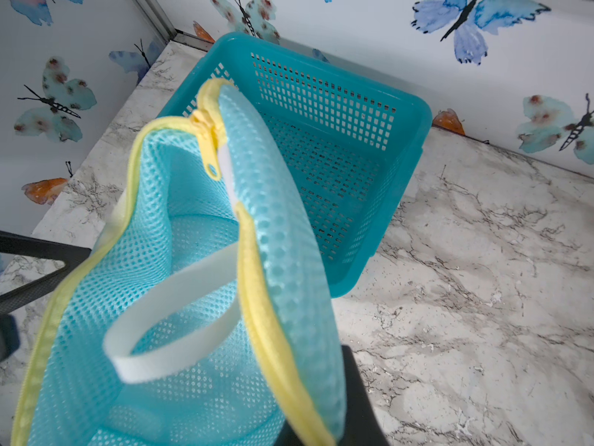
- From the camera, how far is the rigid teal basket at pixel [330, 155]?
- The camera is separated from the rigid teal basket at pixel [330, 155] by 42.6 centimetres.
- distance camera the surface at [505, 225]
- In this image, the depth of the surface at [505, 225] is roughly 33.6 centimetres.
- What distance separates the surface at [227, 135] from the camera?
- The depth of the surface at [227, 135] is 9.6 centimetres.
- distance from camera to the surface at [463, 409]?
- Seen from the camera, the surface at [463, 409] lies at a depth of 29.3 centimetres.
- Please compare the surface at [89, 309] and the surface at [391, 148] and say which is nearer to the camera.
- Of the surface at [89, 309] and the surface at [391, 148], the camera is closer to the surface at [89, 309].
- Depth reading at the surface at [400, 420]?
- In this image, the depth of the surface at [400, 420] is roughly 30.5 centimetres.
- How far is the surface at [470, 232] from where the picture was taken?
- The picture puts the surface at [470, 232] at a depth of 34.4 centimetres.
